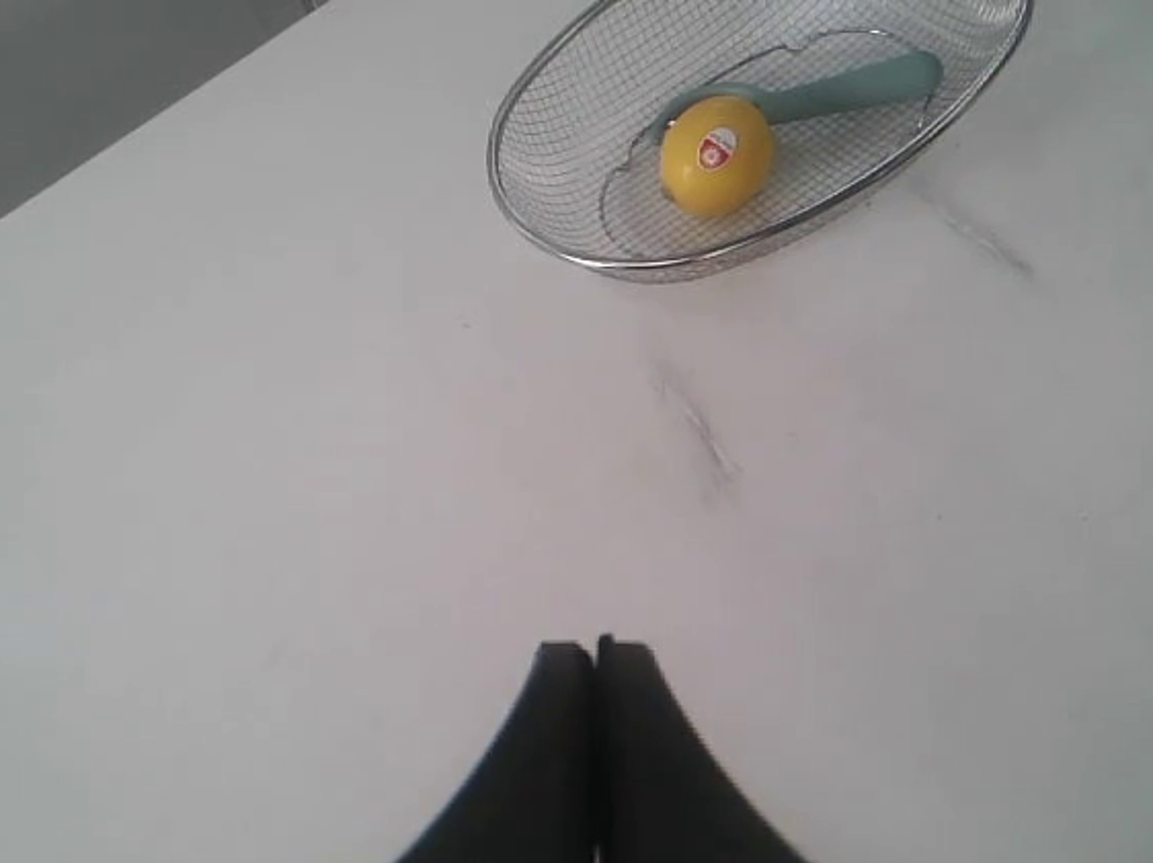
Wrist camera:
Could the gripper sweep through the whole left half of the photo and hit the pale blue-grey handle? No.
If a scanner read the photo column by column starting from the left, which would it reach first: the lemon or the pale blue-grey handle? The lemon.
